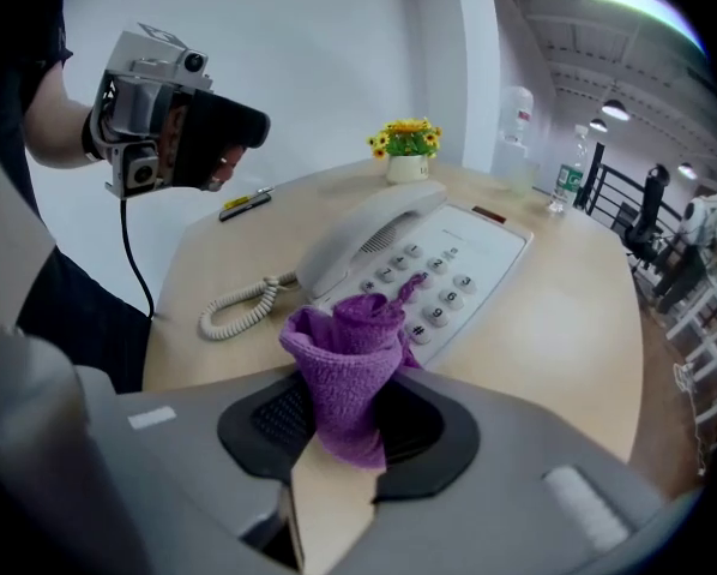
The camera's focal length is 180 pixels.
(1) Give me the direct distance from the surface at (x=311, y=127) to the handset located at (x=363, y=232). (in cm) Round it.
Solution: 72
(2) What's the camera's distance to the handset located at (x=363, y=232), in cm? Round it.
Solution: 16
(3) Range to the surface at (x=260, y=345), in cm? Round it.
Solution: 17
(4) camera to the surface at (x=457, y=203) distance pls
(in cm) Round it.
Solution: 19
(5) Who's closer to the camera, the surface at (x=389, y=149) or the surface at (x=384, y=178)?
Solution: surface at (x=389, y=149)
